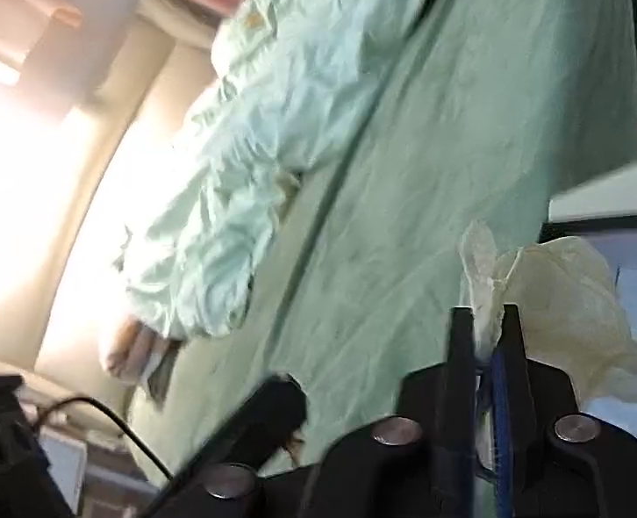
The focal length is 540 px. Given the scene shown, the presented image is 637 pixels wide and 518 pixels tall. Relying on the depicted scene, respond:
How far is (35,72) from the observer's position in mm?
2022

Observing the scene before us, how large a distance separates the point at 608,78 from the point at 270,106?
0.58 meters

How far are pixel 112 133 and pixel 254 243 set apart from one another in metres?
1.54

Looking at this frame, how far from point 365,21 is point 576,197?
0.48m

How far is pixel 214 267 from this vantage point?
0.97 meters

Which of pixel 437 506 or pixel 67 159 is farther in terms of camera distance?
pixel 67 159

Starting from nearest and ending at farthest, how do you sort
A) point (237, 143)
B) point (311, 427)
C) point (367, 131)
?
1. point (311, 427)
2. point (367, 131)
3. point (237, 143)

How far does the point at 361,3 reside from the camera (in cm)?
71.4

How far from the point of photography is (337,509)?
69 mm

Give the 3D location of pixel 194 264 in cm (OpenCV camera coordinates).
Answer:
(-24.7, 1.6, 105.1)

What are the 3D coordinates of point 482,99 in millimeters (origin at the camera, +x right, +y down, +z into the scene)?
(137, -136, 432)

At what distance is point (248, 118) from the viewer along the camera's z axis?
0.89m

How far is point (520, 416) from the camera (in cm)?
8.1

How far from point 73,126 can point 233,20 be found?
1.03 meters

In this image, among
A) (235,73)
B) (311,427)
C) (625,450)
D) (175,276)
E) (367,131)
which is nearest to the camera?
(625,450)

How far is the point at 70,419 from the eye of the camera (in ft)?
6.00

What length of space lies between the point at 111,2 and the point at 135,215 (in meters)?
1.38

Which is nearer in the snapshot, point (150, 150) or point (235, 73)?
point (235, 73)

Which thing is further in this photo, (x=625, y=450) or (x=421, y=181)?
(x=421, y=181)

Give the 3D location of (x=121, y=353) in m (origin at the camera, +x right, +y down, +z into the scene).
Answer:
(-0.536, 0.256, 1.368)

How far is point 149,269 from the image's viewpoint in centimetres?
132.7

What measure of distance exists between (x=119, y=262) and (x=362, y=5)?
1.04m

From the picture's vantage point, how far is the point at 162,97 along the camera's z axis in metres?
2.28
